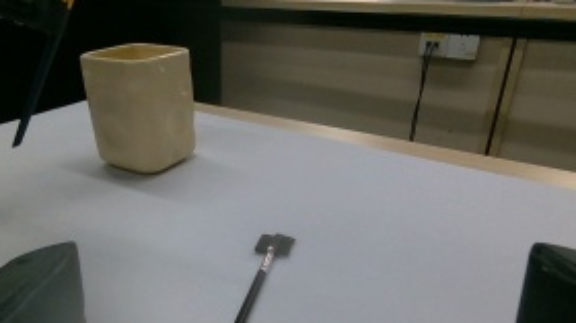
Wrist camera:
1. Please estimate how far the black brush near column 239, row 321 lies from the cup near column 136, row 103.
Around 24.2 centimetres.
2. Planning a pinch grasp: is the cup narrower than the 19 centimetres finger gap? Reply YES or NO.
YES
3. From the camera's point of view, which is nearer: the cup or the black brush?
Pretty sure it's the black brush.
